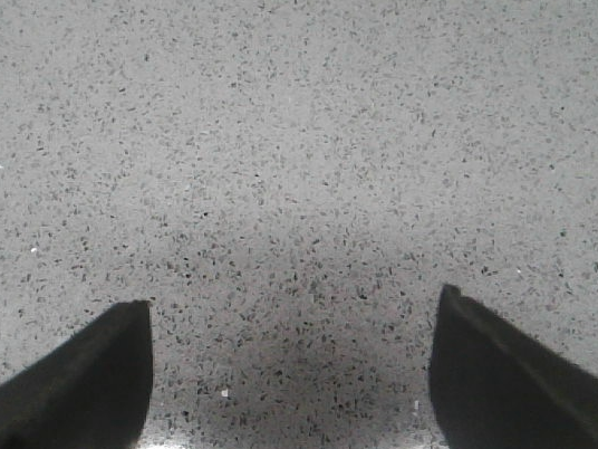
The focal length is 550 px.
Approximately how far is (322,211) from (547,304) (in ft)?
0.354

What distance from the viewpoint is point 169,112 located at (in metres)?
0.275

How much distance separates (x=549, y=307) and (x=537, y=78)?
11.5 centimetres

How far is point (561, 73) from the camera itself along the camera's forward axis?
28.1 cm

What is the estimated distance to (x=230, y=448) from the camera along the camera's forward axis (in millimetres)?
233

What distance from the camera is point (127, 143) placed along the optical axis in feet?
0.887

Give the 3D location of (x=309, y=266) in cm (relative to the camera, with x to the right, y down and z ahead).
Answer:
(0.5, 1.9, 25.4)

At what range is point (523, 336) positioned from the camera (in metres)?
0.095

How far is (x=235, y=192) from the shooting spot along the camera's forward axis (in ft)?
0.865

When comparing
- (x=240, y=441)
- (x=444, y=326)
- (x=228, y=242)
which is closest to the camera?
(x=444, y=326)

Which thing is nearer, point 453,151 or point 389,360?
point 389,360

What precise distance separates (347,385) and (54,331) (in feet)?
0.432

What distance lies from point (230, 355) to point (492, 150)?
0.518ft

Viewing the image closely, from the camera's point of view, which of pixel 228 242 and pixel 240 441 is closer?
pixel 240 441

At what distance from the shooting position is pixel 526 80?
0.280 metres

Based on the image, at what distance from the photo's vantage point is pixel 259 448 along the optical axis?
0.233m

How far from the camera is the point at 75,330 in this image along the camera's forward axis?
0.806ft

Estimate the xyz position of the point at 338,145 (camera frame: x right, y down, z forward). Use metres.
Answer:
(0.020, -0.039, 0.270)

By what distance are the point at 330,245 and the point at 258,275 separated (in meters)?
0.036

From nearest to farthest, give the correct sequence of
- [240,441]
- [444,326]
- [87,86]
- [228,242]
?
1. [444,326]
2. [240,441]
3. [228,242]
4. [87,86]

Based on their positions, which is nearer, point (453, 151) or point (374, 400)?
point (374, 400)

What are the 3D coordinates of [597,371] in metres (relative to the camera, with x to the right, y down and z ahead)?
(0.128, 0.063, 0.242)

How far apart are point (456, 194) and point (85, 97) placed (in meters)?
0.191
